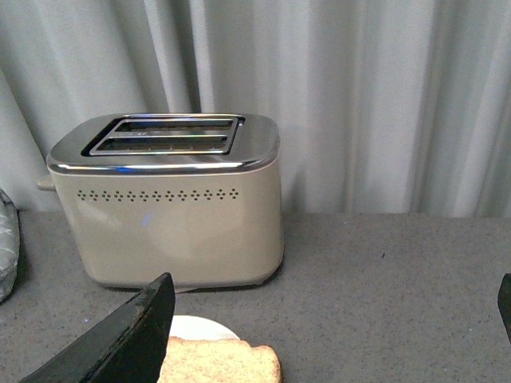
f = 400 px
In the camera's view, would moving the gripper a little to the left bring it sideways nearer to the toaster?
Yes

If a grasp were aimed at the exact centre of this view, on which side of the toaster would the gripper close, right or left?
Right

